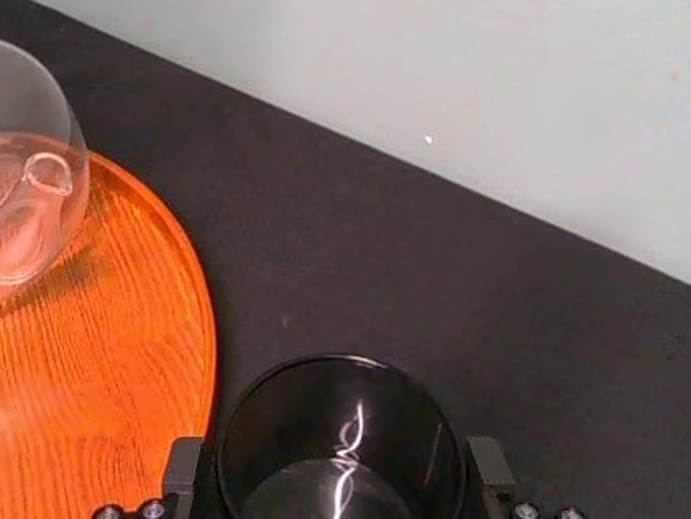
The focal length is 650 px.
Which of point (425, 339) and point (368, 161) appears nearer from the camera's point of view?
point (425, 339)

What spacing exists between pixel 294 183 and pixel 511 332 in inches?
5.55

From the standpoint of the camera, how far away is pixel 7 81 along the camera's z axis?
25.1 cm

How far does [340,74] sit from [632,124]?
15.6cm

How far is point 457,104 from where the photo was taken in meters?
0.33

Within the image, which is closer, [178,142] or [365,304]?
[365,304]

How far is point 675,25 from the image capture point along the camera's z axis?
256mm

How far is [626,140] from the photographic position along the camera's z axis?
0.958 ft

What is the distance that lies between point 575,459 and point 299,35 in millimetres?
259

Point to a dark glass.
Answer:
[350, 416]

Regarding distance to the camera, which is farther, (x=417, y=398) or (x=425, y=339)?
(x=425, y=339)

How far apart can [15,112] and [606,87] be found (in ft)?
0.80

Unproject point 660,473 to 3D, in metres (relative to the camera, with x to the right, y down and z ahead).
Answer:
(0.115, 0.078, 0.240)

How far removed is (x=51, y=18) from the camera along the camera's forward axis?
0.48 meters

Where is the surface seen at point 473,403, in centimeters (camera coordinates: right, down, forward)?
(5.0, 5.7, 25.7)

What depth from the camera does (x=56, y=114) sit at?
0.861ft

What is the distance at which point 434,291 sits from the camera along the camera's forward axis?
300 millimetres

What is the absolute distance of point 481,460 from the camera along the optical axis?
16.8 centimetres
